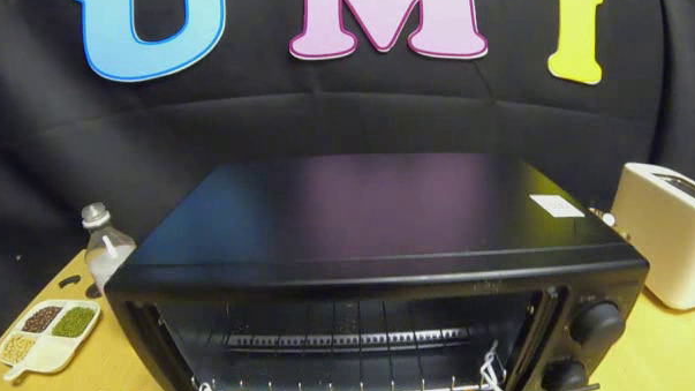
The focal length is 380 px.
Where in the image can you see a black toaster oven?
(376, 225)

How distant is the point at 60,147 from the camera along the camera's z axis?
585mm

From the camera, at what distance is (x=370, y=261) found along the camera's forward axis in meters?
0.188

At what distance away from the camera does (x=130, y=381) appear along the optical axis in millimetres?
303

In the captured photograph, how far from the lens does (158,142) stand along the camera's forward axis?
2.053 feet

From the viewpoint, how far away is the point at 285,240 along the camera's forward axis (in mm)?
213

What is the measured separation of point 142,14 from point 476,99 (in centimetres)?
63.3

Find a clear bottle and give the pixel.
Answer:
(106, 242)

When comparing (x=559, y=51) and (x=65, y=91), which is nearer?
(x=65, y=91)

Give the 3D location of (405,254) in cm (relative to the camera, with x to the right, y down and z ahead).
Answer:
(3.0, 3.5, 19.3)

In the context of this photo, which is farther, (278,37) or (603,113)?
(603,113)

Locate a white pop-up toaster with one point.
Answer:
(681, 248)

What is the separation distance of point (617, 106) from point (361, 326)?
2.627 ft

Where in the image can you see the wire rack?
(341, 340)

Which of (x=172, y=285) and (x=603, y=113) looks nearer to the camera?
(x=172, y=285)

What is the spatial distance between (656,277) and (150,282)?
562mm

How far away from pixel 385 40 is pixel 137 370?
65.8 centimetres

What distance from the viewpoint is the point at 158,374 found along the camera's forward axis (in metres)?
0.211

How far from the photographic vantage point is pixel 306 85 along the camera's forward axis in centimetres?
62.3

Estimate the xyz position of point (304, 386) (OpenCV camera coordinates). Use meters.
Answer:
(-0.038, 0.188, 0.285)

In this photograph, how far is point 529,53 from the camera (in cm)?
62.6
